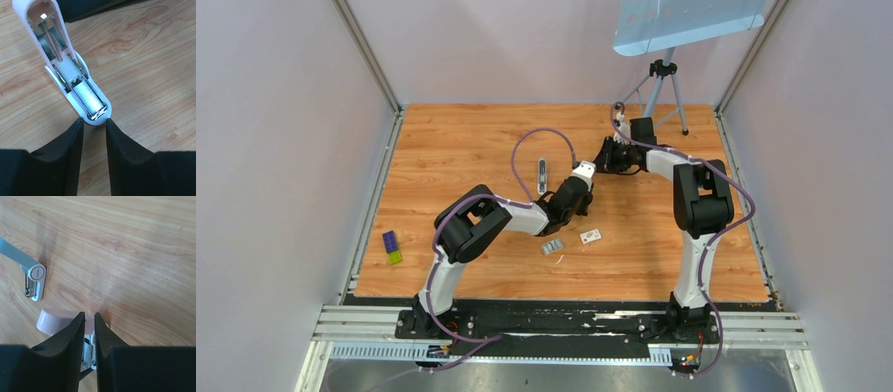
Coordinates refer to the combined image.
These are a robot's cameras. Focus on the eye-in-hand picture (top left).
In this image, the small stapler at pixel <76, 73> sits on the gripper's left.
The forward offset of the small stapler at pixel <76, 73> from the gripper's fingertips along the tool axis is 1 in.
